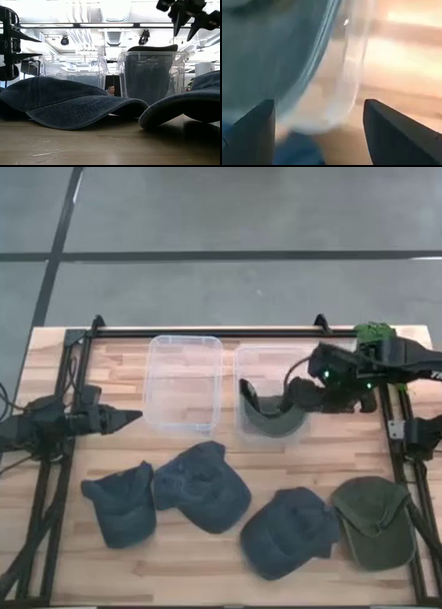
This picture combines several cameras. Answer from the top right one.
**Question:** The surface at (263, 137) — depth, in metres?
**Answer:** 0.080 m

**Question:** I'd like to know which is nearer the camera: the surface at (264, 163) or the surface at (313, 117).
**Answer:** the surface at (264, 163)

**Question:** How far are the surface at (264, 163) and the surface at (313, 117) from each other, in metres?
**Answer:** 0.255 m

